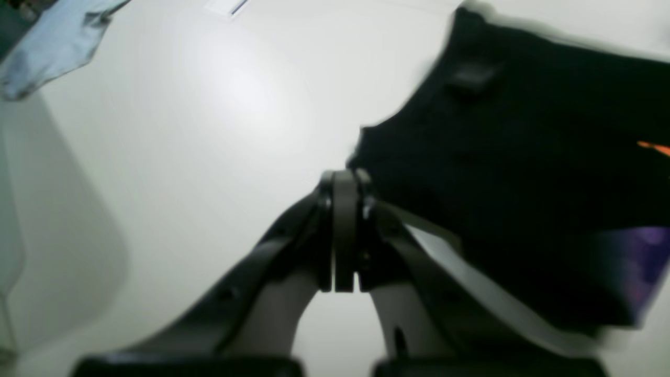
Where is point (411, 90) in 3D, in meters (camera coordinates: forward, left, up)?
(0.284, -0.071, 0.101)

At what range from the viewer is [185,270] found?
0.958 ft

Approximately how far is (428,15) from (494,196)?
21.2cm

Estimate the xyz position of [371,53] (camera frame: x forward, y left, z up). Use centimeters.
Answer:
(32.0, -3.5, 15.6)

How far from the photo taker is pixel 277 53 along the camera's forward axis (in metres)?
0.38

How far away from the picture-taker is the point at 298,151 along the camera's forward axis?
0.992ft

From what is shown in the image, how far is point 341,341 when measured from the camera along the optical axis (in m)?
0.22

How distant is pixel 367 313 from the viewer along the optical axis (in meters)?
0.22

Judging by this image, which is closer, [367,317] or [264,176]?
[367,317]

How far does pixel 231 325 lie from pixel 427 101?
0.28 m

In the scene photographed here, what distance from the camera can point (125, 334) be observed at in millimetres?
286

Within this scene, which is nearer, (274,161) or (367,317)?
(367,317)

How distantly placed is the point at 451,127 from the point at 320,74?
163 mm

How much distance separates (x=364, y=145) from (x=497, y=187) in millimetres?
125

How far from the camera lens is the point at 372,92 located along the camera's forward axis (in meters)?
0.30

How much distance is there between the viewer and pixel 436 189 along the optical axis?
0.26 m

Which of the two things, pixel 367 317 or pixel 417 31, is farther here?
pixel 417 31

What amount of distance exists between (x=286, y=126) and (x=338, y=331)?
0.22m

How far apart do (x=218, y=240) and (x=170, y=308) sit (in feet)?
0.27

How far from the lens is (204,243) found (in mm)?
298

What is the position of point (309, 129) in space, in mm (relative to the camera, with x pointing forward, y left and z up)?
(308, 34, 68)
